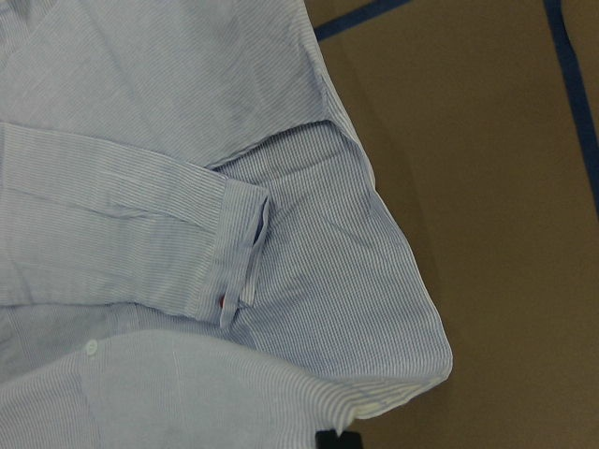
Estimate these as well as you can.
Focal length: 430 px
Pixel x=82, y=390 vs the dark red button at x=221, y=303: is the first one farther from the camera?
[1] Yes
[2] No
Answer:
2
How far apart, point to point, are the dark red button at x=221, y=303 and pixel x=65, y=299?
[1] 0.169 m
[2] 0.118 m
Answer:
1
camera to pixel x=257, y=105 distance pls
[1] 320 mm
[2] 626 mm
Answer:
1
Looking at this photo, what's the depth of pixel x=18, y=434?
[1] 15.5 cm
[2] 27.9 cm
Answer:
2
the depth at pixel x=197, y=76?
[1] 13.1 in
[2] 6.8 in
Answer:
1
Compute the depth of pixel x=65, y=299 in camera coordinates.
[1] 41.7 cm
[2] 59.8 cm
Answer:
1
